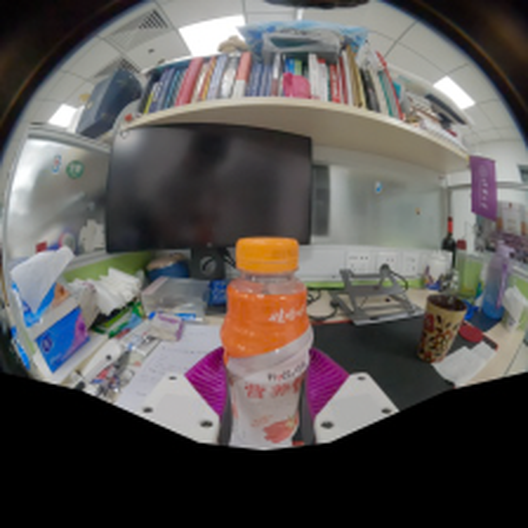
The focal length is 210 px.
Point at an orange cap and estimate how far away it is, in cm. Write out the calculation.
Position in the image: (267, 255)
Edges: (267, 239), (267, 274)
Apparent size = 274 - 239 = 35 px
True size ≈ 1.6 cm
Distance from the camera = focal length * true size / apparent size = 210 * 1.6 / 35 = 9.6 cm
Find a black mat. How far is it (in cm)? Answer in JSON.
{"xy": [378, 361], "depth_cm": 27.2}
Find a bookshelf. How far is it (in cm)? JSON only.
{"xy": [260, 90], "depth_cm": 36.6}
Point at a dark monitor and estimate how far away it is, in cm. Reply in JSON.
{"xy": [208, 189], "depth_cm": 45.9}
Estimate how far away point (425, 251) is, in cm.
61.1
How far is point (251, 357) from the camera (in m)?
0.093
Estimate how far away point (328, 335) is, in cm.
37.0
